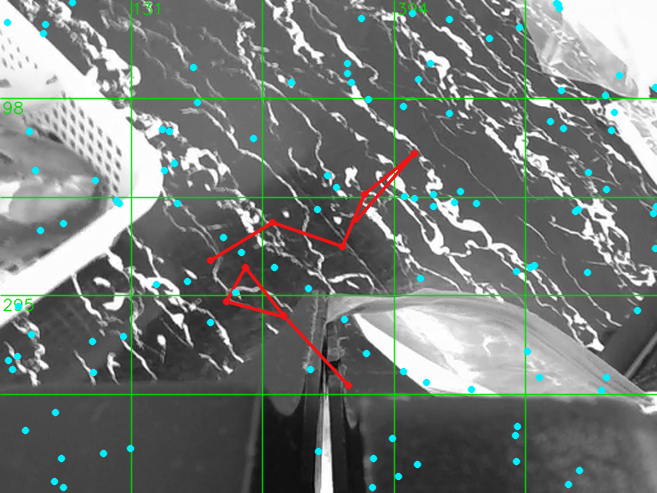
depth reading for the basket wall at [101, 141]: 35.7cm
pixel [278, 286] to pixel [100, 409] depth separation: 39.9cm
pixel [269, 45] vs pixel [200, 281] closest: Pixel [200, 281]
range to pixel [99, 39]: 49.7cm
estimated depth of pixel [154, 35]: 51.5cm
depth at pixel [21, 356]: 36.6cm
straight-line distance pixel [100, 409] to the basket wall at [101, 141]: 36.4cm
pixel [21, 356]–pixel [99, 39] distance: 31.7cm
